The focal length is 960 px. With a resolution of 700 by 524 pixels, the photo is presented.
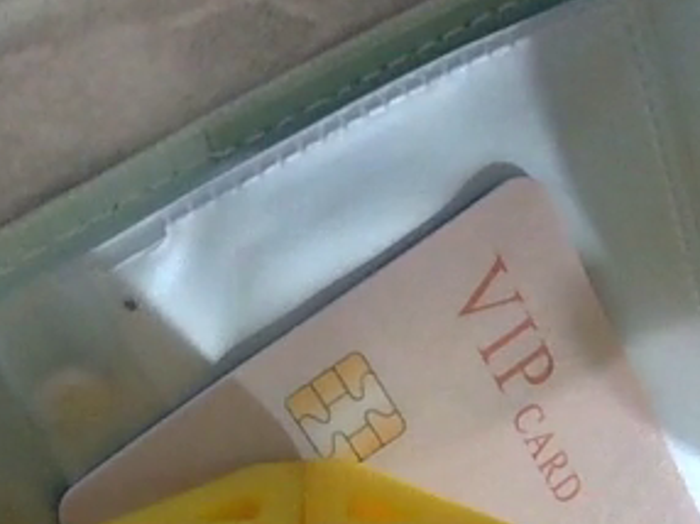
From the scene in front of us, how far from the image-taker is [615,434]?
107 mm

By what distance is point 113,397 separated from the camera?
0.272 ft

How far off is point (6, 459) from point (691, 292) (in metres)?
0.07

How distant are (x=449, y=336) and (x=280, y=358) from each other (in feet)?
0.06

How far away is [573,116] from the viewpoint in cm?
9.4

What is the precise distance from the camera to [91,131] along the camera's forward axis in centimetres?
8.0

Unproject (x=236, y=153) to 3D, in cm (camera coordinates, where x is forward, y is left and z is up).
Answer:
(8.4, 1.0, 1.0)

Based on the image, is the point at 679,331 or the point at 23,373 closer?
the point at 23,373

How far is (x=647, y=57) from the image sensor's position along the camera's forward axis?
0.10 metres

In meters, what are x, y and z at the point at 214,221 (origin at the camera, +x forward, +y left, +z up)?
(0.082, 0.012, 0.004)

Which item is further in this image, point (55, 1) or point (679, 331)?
point (679, 331)

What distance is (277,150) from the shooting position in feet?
0.28

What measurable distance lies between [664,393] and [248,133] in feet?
0.18

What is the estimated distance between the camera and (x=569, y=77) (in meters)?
0.09

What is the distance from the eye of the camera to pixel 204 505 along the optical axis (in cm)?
8.1

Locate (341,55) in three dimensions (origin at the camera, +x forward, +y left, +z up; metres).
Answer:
(0.087, 0.001, 0.019)

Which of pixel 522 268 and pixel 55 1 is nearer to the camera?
pixel 55 1

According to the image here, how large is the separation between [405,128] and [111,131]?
2.6 centimetres

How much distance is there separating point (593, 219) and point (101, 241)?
0.159 feet

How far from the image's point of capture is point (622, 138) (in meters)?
0.10
